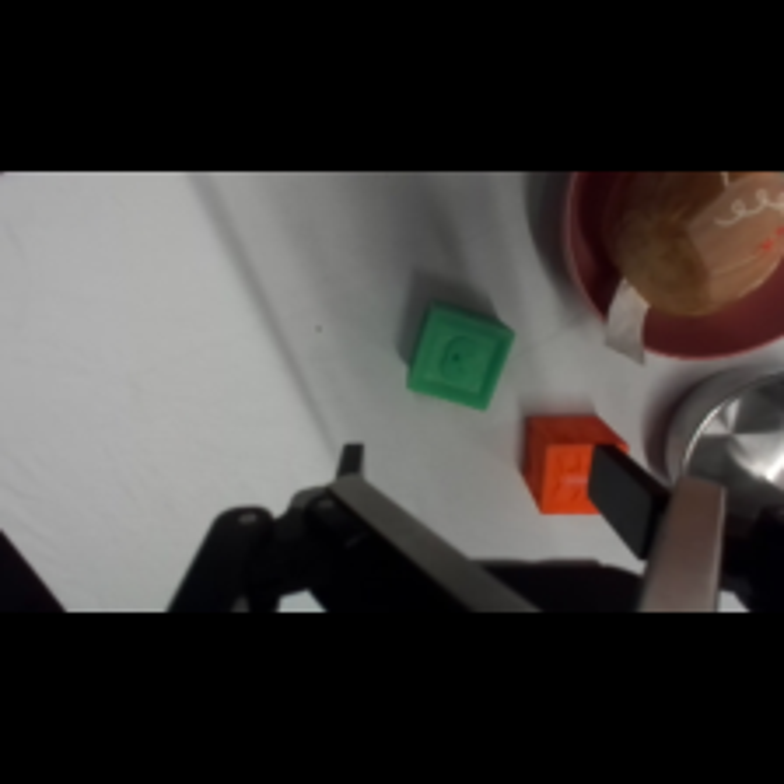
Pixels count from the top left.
Q: Quick check: how far is the green cube near 460,355 from the red cube near 565,460?
A: about 10.5 cm
Q: Determine the physical width of the green cube near 460,355.
A: about 6.0 cm
Q: Range to the red cube near 565,460?
A: about 29.2 cm
